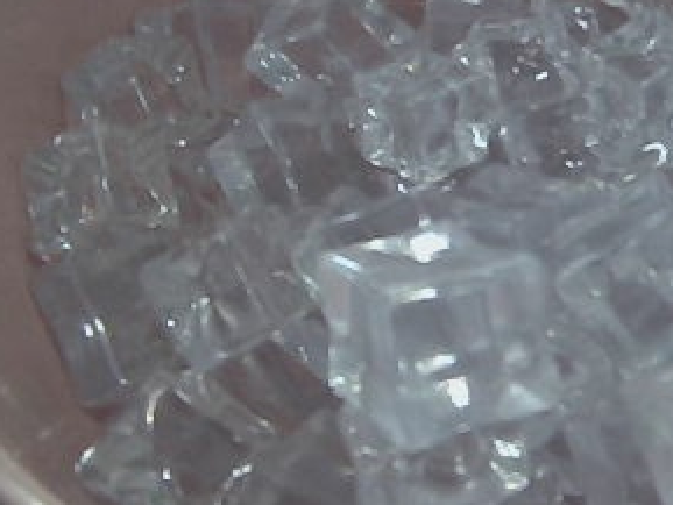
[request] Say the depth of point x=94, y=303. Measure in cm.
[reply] 16.7 centimeters.
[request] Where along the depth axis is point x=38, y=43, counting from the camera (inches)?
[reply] 7.5 inches.
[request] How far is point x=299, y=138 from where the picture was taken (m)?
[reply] 0.194 meters.
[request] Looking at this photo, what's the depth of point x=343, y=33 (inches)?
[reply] 8.1 inches.
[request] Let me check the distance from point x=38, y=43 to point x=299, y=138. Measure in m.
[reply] 0.047 meters.
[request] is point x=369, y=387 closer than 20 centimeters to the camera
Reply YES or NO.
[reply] YES.
